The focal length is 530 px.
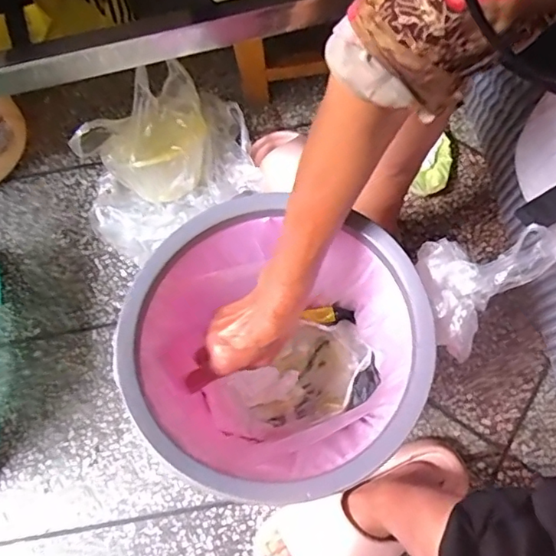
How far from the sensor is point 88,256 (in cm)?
79.0

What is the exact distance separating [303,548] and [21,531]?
0.362 metres

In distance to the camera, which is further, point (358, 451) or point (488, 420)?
point (488, 420)

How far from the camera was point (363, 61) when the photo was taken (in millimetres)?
326

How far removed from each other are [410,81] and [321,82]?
55.2 cm

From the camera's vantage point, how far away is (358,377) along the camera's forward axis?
0.586 m

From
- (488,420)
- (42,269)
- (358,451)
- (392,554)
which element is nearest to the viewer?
(358,451)

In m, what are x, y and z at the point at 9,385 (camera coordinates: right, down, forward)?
(-0.372, 0.149, 0.737)

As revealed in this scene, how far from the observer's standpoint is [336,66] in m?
0.336

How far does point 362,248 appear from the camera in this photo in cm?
49.5

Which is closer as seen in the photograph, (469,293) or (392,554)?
(469,293)

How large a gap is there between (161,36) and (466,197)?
489mm

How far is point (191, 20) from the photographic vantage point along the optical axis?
0.549m

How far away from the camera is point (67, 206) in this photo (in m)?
0.817

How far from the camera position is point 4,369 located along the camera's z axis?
0.746m

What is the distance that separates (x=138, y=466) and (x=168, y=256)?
0.358m

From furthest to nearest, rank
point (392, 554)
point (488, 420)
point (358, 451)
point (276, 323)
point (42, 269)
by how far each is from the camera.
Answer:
1. point (42, 269)
2. point (488, 420)
3. point (392, 554)
4. point (276, 323)
5. point (358, 451)

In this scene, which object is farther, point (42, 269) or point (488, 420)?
point (42, 269)

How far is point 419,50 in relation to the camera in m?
0.311

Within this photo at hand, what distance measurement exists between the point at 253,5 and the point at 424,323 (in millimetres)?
368

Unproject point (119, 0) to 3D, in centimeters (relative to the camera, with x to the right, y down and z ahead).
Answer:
(-25.9, -45.2, 86.6)

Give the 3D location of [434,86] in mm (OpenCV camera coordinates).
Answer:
(98, -120, 334)

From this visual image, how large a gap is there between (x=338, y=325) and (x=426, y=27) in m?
0.413
